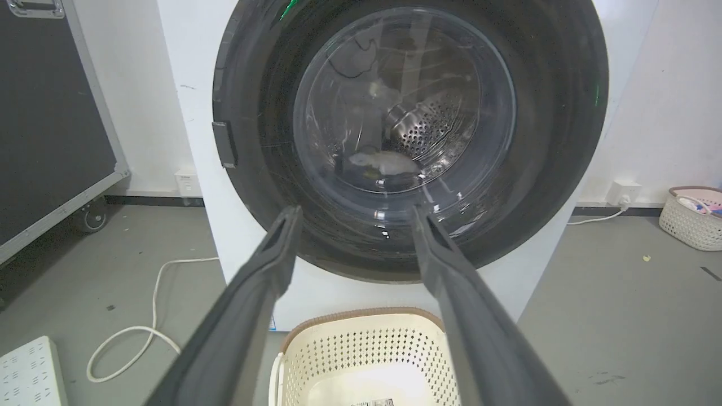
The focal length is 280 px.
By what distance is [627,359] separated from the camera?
1.947ft

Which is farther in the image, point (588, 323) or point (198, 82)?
point (588, 323)

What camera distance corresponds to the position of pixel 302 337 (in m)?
0.488

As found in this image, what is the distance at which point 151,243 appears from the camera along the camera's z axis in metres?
0.916

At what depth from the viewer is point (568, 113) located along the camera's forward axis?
33.1 centimetres

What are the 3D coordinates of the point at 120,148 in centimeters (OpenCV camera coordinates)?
(-87.4, -17.7, 98.5)

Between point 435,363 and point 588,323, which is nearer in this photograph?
point 435,363

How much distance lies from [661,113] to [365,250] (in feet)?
3.966

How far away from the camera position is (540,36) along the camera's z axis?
0.989 feet

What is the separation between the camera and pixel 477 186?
0.429 m

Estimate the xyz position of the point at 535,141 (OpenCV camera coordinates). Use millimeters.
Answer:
(232, -73, 360)

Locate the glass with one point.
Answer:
(422, 124)

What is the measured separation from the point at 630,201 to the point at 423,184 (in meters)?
1.108

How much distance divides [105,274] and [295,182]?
0.793 meters

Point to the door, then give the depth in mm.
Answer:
[564, 113], 333 mm

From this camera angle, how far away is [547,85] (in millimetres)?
327

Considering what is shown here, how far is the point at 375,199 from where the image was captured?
0.472 metres

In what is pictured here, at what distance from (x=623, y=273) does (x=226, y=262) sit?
44.08 inches

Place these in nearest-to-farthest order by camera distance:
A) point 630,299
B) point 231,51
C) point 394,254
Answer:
point 231,51, point 394,254, point 630,299
